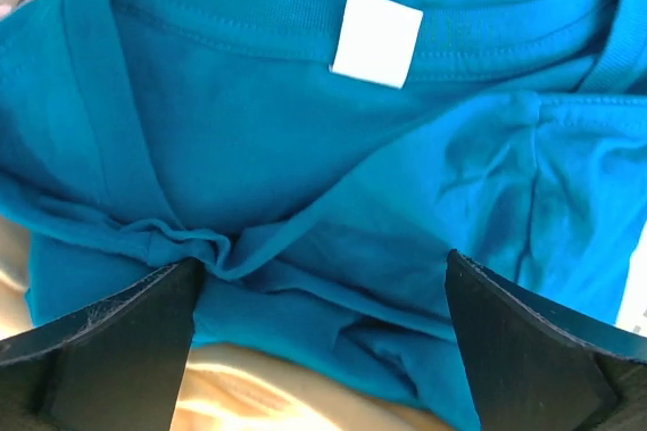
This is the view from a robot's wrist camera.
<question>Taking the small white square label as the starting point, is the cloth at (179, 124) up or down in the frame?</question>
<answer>down</answer>
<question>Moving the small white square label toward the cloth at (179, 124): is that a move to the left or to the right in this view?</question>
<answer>left</answer>
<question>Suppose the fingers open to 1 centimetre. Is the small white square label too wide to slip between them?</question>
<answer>yes</answer>
